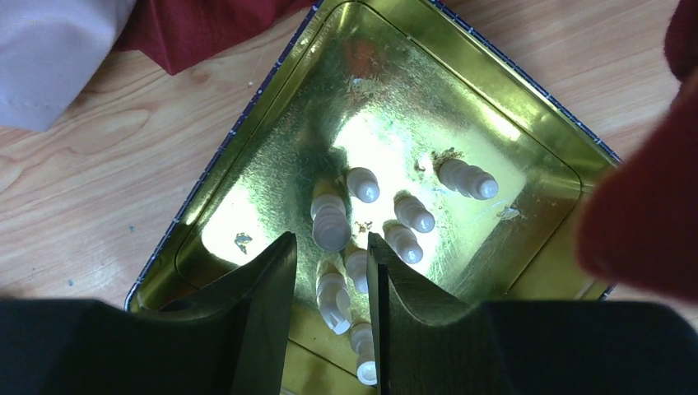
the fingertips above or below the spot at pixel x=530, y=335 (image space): Above.
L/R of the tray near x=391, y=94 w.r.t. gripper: Right.
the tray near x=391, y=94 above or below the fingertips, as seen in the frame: Above.
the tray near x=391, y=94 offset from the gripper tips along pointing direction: 2.9 inches.
